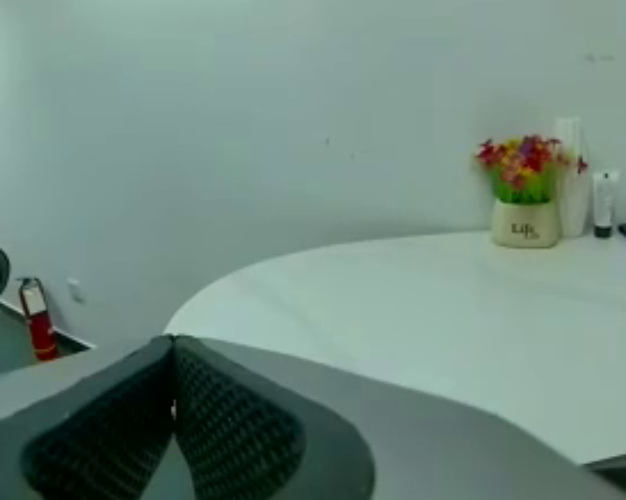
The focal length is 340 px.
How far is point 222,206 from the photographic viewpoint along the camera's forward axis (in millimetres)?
922

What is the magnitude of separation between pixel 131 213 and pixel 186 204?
25.7cm

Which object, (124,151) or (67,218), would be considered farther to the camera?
(67,218)

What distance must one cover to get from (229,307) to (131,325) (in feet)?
3.048

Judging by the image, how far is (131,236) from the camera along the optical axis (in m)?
1.087

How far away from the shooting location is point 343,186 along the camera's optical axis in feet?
2.630

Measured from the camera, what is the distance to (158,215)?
1.012 meters

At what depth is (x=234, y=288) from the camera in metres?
0.611

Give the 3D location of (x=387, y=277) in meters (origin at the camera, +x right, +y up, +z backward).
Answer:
(0.124, -0.046, -0.616)

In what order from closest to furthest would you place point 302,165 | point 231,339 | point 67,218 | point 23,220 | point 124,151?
point 231,339 < point 302,165 < point 124,151 < point 67,218 < point 23,220

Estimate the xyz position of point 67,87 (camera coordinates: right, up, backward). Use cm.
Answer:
(-88.6, 59.4, -95.6)

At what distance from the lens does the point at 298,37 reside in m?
0.701

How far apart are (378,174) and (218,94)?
1.453 ft

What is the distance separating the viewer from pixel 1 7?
0.917 metres

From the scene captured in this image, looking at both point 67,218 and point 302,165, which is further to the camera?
point 67,218

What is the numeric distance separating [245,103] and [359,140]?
11.52 inches

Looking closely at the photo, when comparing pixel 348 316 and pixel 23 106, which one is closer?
pixel 348 316

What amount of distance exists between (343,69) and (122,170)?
77.6 cm

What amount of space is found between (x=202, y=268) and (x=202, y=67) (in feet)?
1.943

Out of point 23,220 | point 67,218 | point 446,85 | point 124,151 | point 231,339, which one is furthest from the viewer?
point 23,220

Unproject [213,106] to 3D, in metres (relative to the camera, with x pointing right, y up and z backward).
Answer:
(-0.243, 0.373, -0.821)

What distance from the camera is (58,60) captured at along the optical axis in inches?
36.43

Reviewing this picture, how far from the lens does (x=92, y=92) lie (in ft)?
3.047
